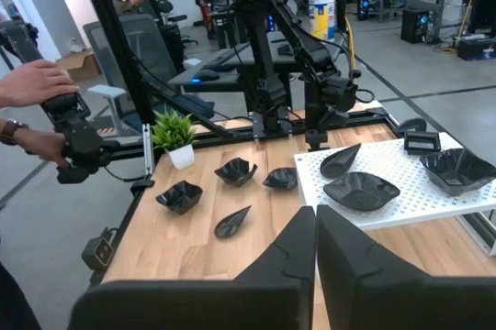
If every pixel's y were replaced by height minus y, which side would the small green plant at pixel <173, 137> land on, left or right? left
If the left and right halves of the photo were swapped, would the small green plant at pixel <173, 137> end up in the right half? yes
